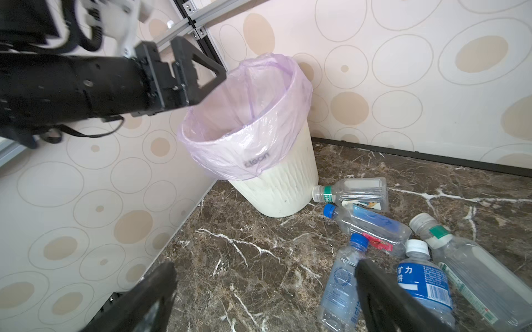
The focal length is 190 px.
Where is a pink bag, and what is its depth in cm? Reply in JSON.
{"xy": [239, 130], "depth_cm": 28.6}
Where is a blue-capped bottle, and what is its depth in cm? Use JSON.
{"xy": [339, 309], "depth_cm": 30.2}
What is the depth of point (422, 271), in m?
0.28
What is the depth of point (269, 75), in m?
0.46
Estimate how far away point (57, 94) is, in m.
0.16
